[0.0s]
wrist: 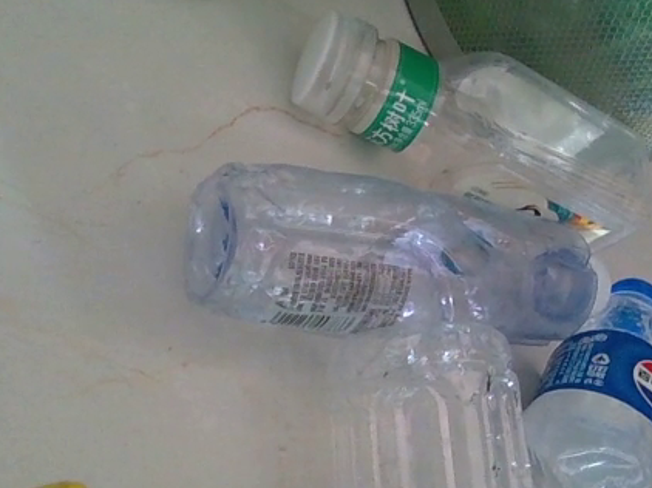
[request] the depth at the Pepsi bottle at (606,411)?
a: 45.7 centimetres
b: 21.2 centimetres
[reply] b
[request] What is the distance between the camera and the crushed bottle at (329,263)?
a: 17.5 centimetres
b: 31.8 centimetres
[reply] a
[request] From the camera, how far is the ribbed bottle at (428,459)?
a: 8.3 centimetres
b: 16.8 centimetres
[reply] b
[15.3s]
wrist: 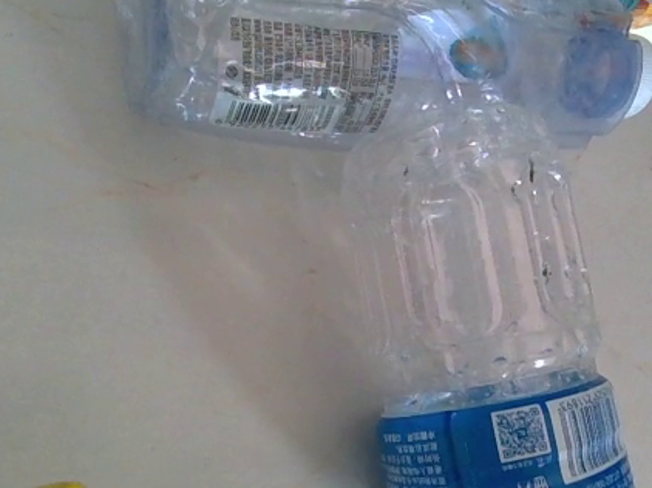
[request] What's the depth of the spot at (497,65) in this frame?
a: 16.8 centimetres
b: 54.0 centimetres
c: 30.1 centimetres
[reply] a
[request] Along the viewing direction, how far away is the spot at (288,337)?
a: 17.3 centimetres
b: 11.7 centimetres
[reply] a
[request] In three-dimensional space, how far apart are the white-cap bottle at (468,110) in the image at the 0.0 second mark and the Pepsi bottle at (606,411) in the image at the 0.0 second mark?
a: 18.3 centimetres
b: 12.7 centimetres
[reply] b
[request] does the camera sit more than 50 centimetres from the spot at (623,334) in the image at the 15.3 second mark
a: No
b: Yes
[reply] a
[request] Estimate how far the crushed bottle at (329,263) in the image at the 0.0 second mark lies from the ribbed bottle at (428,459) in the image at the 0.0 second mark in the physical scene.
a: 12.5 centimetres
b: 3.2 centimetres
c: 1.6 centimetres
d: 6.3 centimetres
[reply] d
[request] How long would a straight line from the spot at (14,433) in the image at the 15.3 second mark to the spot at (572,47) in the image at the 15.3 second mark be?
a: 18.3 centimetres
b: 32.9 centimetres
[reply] a
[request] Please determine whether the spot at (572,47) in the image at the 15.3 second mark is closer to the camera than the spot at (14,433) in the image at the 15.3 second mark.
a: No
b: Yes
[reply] a
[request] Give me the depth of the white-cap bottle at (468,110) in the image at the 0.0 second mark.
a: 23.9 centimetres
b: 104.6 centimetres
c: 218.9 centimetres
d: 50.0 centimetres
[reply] a
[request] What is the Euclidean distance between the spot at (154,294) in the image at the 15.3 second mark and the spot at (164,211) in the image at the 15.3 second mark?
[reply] 2.3 centimetres.
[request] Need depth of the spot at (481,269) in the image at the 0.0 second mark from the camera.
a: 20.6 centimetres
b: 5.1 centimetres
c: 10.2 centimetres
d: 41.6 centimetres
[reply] a
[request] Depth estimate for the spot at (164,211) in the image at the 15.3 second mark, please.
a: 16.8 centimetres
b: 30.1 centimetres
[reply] a
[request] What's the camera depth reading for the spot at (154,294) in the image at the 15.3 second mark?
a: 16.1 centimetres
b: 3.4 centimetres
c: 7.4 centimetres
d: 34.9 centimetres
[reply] a
